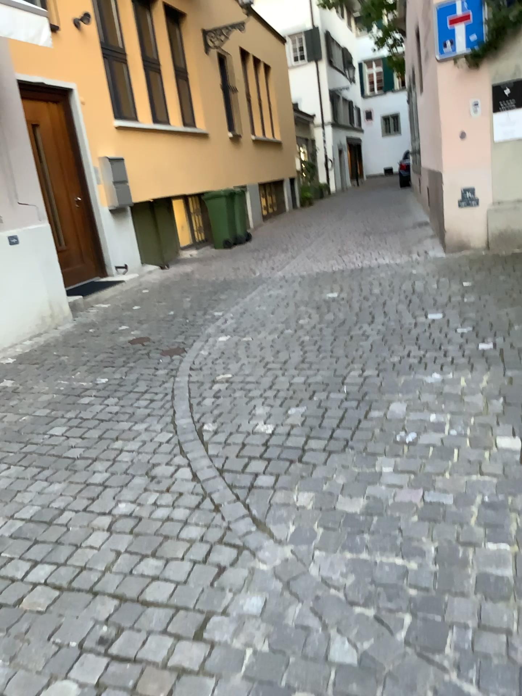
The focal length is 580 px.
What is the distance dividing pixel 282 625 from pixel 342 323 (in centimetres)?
311

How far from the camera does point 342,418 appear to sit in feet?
9.96

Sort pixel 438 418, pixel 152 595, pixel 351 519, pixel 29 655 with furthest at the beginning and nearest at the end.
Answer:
pixel 438 418
pixel 351 519
pixel 152 595
pixel 29 655

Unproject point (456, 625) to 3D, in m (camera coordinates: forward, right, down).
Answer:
(1.68, 0.57, 0.83)

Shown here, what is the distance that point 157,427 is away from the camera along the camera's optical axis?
3.26 m

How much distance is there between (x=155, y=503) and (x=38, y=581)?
575mm

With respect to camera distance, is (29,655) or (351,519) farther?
(351,519)

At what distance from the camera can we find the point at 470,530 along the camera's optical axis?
6.76ft

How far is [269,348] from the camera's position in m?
4.31

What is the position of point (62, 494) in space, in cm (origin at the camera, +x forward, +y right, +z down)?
(264, -90, 70)

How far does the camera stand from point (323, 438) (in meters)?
2.87

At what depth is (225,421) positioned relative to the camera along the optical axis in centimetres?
321

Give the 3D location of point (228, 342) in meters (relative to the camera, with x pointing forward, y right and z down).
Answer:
(4.57, -0.25, 0.02)

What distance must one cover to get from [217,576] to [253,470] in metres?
0.71

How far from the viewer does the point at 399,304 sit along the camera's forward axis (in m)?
4.90

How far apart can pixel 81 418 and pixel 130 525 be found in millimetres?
1285

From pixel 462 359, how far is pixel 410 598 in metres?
2.03

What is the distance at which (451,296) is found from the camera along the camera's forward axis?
487 cm

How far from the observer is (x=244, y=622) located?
1784 millimetres

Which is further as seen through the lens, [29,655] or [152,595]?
[152,595]

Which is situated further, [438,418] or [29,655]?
[438,418]

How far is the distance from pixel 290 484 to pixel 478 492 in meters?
0.77

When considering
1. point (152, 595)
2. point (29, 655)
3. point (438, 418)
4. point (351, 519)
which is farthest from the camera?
point (438, 418)
